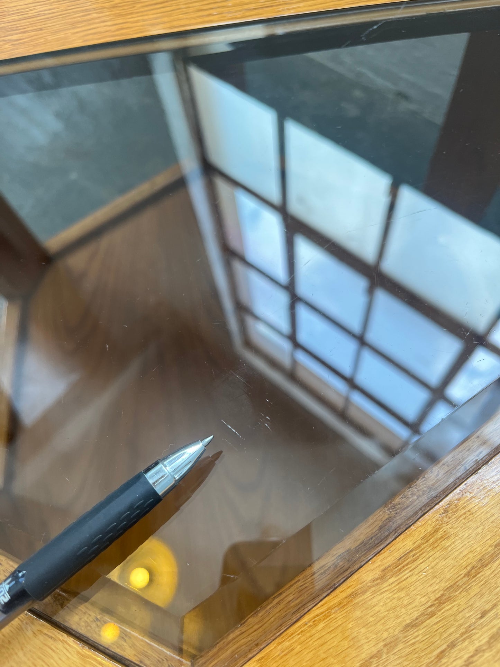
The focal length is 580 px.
Question: Planning a pinch grasp on the pen barrel: how wide is it?
Answer: 0.01 m

Question: Give me the range from the camera to the pen barrel.
Answer: 0.16 m

